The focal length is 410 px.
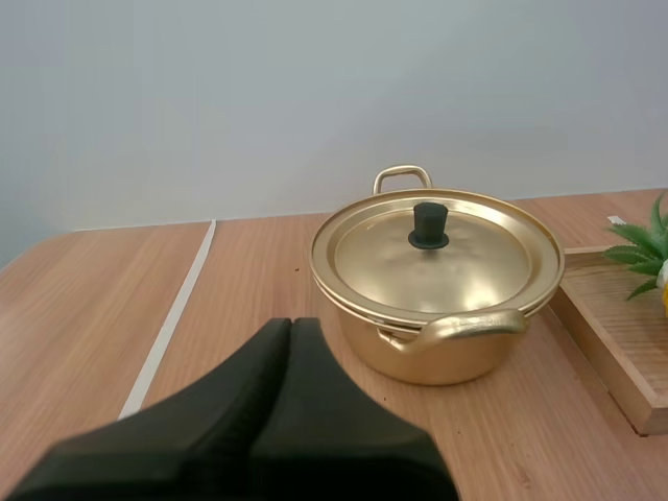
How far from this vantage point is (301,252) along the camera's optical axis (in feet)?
1.412

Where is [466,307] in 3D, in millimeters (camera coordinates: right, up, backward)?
(72, -34, -235)

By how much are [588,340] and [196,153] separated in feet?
1.369

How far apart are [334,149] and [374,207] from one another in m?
0.145

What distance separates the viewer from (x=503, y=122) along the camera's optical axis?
448 mm

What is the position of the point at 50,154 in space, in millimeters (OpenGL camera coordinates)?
(-329, 107, -454)

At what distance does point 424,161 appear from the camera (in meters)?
0.470

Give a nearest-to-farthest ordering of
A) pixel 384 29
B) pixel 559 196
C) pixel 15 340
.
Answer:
pixel 15 340, pixel 384 29, pixel 559 196

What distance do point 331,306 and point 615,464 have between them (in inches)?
8.57

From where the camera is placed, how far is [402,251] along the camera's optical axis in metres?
0.278

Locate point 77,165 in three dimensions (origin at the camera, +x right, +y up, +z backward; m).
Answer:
(-0.303, 0.096, -0.462)

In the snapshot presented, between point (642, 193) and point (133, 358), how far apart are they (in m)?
0.573

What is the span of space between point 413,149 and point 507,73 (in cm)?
12.2

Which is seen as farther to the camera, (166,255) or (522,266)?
(166,255)

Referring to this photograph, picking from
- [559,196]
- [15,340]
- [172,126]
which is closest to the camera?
[15,340]

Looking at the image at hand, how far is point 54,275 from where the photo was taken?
1.387 feet

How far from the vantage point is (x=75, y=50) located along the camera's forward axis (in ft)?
1.305

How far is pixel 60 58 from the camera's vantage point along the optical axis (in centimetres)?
40.1

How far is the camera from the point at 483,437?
0.786 feet

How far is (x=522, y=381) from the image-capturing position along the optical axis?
0.892 ft

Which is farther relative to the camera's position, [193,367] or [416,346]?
[193,367]

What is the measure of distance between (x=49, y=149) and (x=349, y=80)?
34.3cm

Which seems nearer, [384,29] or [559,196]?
[384,29]
